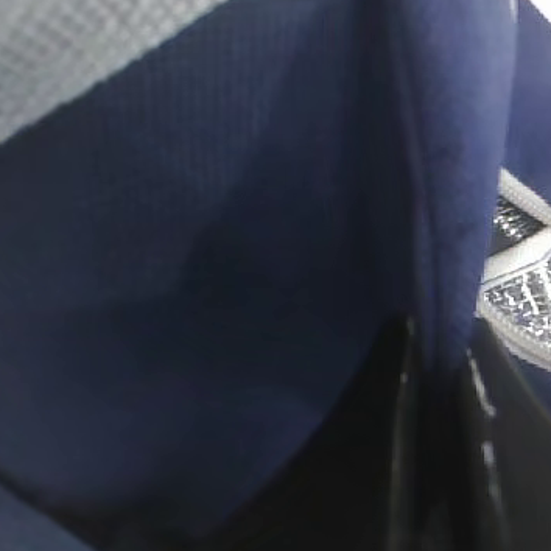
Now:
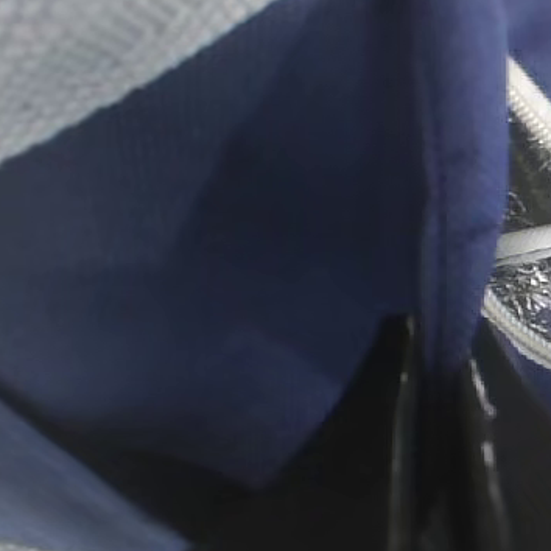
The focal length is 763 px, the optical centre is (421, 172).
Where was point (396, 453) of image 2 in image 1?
on the gripper
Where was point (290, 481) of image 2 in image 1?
on the gripper
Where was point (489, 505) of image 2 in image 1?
on the gripper
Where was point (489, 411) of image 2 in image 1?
on the gripper
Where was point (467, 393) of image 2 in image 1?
on the gripper
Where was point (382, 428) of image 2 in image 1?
on the gripper
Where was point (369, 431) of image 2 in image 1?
on the gripper
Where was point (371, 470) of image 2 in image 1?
on the gripper
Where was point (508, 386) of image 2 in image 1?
on the gripper
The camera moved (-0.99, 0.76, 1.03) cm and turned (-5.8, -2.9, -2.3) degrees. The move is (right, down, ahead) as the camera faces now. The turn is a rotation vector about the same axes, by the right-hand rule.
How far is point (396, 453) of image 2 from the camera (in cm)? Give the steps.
Same point in image 1: it moves with the camera, so can't triangulate
Depth ~ 8.0 cm
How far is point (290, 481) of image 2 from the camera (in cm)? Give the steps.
Same point in image 1: it moves with the camera, so can't triangulate
Depth ~ 7.4 cm
